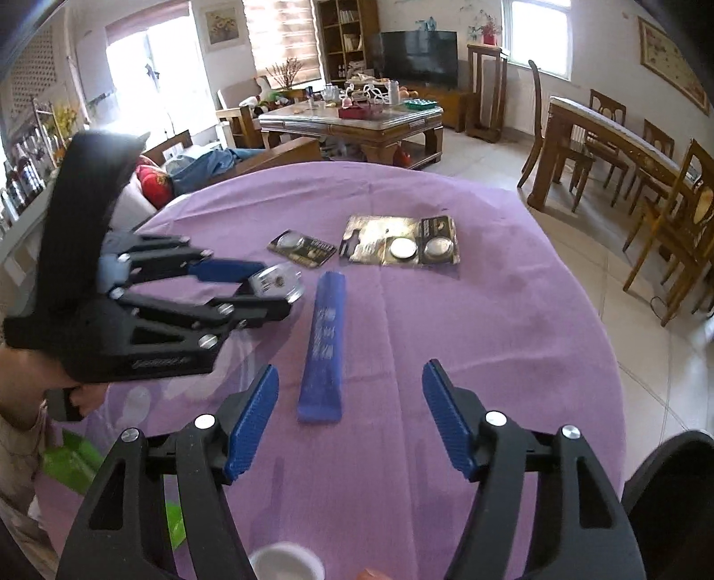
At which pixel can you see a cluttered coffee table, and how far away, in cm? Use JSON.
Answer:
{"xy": [353, 124], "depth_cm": 138.1}

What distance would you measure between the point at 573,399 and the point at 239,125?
10.360 feet

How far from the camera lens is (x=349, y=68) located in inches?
112.60

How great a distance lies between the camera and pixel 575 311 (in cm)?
14.8

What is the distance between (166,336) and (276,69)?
4009 mm

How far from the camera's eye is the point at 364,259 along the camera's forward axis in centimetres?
20.8

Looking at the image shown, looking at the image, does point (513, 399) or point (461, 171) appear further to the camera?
point (461, 171)

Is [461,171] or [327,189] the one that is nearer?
[327,189]

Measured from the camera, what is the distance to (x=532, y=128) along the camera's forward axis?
2.053 m

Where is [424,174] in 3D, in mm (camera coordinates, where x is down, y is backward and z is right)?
(-140, -282, 82)

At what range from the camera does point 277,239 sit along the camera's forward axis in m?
0.237

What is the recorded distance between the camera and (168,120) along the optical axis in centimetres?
206.0

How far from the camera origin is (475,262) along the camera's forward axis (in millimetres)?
193

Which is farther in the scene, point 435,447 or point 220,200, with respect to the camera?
point 220,200

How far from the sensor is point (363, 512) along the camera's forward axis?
101 millimetres

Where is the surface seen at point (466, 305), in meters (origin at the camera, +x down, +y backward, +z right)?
(0.005, -0.171, 0.076)

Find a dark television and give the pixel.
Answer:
[420,60]

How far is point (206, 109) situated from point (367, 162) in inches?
97.29

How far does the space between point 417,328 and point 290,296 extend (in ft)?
0.269
